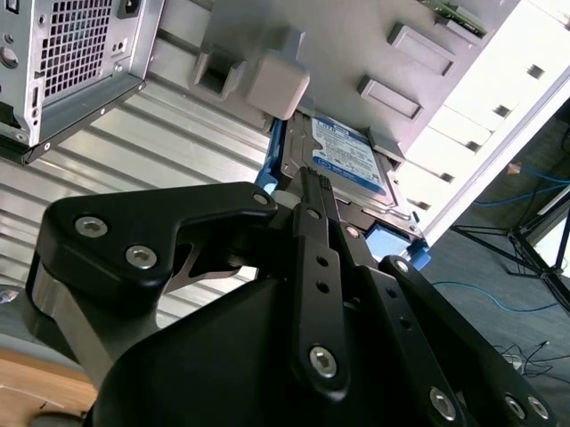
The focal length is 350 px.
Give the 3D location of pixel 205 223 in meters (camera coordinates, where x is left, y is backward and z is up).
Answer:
(0.021, -0.094, -0.003)

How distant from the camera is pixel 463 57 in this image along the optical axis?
29.8 cm

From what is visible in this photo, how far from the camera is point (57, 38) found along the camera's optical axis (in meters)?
0.200

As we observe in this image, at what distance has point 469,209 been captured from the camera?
1.361 metres

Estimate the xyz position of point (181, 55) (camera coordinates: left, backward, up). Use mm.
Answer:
(93, -318, 141)

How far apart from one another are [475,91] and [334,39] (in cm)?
14.0

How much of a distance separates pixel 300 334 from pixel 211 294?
1.441ft

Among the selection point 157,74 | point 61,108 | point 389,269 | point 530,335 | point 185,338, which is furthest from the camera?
point 530,335

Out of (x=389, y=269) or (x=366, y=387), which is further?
(x=389, y=269)

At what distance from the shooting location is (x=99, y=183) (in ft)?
1.302

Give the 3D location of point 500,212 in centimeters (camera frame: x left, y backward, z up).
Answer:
(-83.6, -135.2, -0.3)

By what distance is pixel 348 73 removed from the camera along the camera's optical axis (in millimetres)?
312

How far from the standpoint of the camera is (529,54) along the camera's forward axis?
30.2 cm

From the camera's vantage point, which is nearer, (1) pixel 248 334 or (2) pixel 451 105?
(1) pixel 248 334

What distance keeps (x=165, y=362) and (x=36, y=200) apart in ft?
1.473

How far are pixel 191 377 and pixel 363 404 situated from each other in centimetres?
3.2

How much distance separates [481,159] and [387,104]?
0.123 m

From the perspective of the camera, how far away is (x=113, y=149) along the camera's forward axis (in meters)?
0.373

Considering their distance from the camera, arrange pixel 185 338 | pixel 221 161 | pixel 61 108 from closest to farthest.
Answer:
pixel 185 338 → pixel 61 108 → pixel 221 161

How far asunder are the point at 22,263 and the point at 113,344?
515 mm

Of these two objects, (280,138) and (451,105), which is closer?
(280,138)

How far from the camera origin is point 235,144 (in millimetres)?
363

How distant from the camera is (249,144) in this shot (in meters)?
0.362
